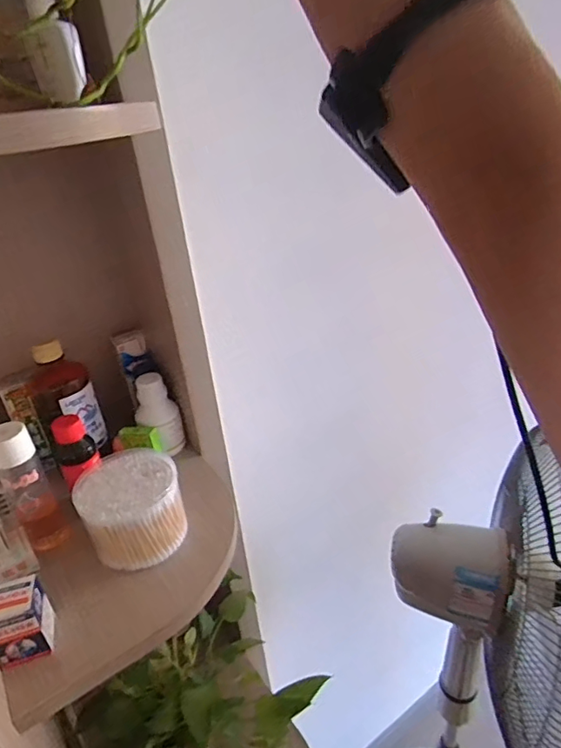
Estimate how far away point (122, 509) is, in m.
0.49
